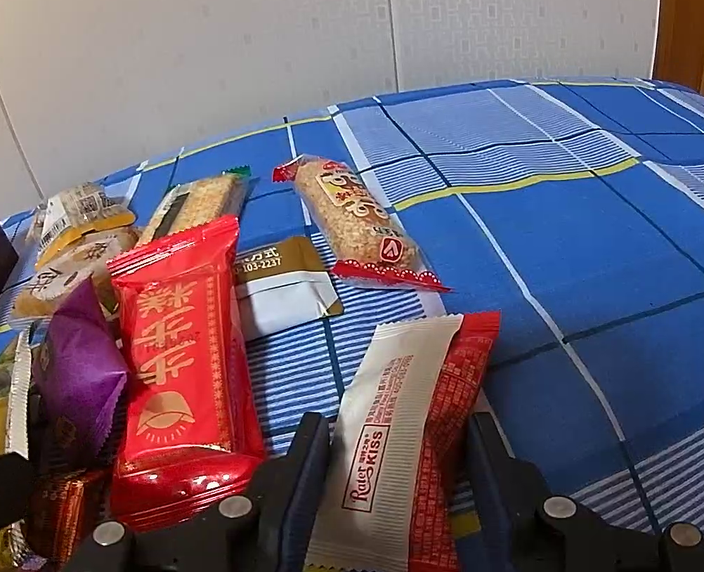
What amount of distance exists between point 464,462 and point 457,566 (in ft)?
0.098

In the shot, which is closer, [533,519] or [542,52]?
[533,519]

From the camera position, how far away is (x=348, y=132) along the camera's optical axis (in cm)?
30.7

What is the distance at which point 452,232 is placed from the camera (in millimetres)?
202

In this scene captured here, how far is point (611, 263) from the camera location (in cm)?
17.0

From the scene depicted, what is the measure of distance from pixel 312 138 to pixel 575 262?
0.693ft

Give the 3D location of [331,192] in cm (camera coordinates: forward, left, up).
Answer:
(19.4, 1.0, 4.2)

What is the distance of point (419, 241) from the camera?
199 mm

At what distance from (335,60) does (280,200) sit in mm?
209

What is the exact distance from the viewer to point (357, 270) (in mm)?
159

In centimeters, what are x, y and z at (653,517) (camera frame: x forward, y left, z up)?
(9.0, -8.7, -6.7)

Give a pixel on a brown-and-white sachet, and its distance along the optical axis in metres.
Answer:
[277,284], 0.173 metres

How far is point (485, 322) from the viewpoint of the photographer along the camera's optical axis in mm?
141

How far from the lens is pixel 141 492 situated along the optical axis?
11.5 cm

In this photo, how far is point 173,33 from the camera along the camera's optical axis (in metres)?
0.320

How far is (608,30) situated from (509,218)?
15.98 inches

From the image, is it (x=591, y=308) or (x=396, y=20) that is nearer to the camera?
(x=591, y=308)

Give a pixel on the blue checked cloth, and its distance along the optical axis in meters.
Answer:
(643, 278), 0.160 meters

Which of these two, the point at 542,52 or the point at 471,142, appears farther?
the point at 542,52

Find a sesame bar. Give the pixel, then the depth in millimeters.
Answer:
(355, 221), 175 millimeters

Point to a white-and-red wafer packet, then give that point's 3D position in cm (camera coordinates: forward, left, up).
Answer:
[398, 453], at (10.8, -1.2, -4.4)
